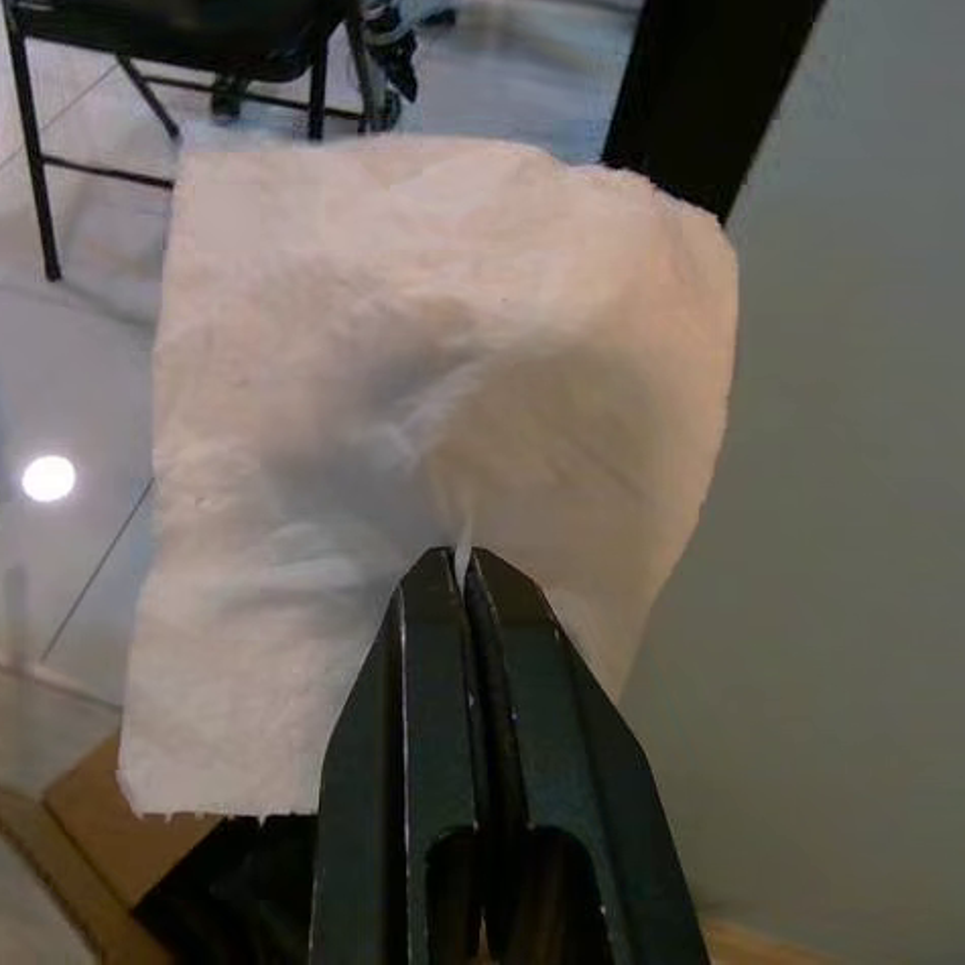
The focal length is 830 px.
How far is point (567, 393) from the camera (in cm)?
10.6
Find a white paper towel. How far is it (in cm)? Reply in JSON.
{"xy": [427, 344], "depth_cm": 11.0}
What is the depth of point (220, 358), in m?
0.124
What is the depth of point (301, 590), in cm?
11.5
